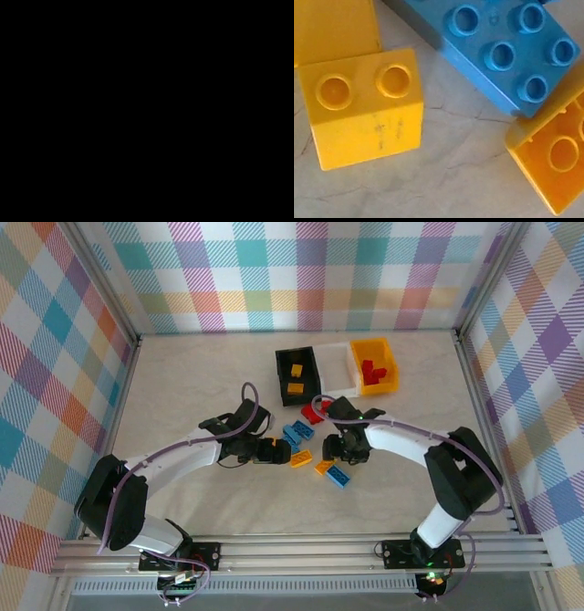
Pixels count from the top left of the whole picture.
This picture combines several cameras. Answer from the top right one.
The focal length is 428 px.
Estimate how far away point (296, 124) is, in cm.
13.6
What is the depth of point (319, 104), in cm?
11.1
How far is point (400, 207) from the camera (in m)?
0.153
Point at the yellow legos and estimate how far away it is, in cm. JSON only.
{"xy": [363, 106], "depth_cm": 11.5}
